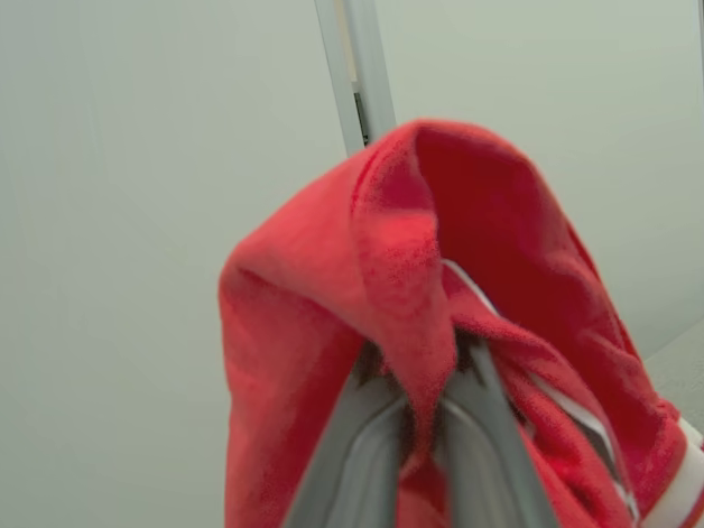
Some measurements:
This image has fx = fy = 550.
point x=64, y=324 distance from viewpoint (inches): 20.5
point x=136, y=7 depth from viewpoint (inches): 21.1
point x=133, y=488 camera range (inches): 22.1
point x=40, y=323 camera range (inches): 20.1
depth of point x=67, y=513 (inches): 20.8
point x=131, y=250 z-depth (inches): 21.7
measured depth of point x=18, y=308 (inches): 19.7
